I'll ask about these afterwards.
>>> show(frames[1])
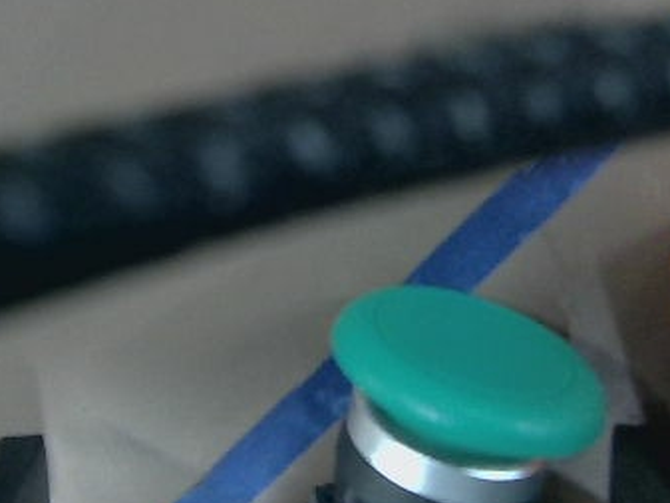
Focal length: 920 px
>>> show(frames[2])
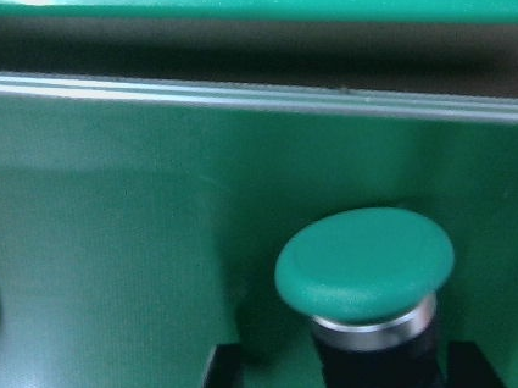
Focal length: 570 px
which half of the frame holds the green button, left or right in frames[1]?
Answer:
right
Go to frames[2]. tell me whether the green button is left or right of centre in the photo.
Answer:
right
